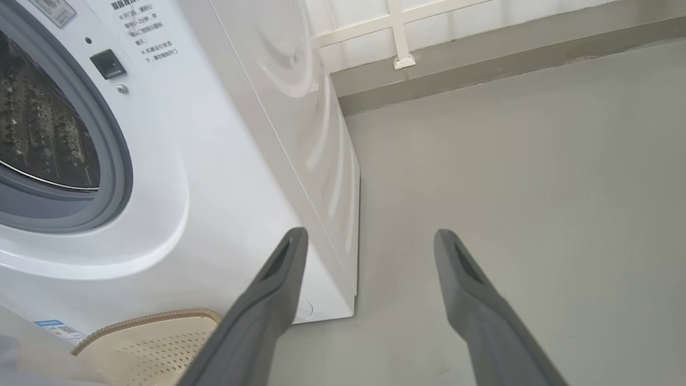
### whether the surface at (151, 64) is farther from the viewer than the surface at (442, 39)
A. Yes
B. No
B

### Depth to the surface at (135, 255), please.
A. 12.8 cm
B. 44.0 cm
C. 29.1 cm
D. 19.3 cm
B

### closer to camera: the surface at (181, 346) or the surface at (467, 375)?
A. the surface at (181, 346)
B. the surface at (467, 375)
B

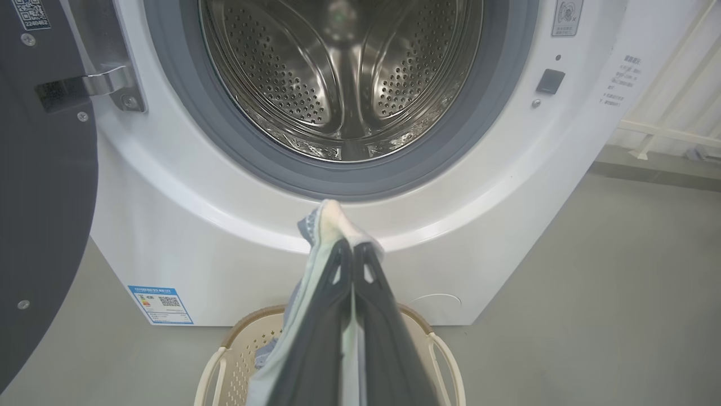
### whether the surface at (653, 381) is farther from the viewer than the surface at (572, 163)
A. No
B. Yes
B

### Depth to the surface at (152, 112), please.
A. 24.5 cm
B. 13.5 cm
A

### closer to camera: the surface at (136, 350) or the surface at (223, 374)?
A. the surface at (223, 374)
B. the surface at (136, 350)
A

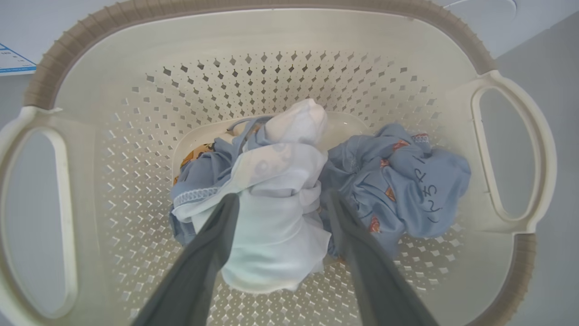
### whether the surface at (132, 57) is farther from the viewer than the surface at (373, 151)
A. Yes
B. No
B

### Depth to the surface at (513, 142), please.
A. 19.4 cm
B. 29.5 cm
B

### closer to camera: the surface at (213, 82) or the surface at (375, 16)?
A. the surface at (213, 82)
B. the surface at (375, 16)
B

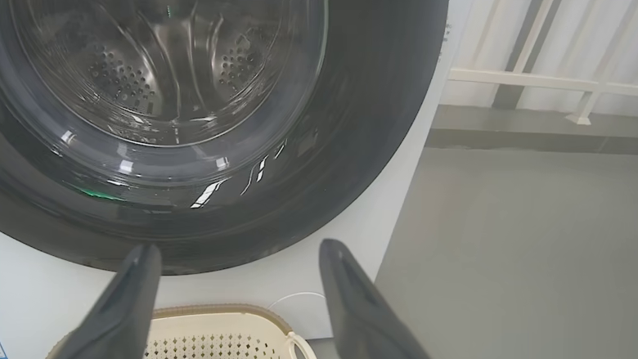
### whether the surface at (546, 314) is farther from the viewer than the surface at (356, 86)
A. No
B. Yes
B

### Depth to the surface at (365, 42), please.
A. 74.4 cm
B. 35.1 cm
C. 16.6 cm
B

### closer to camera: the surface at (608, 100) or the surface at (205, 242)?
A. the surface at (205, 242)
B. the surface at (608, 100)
A

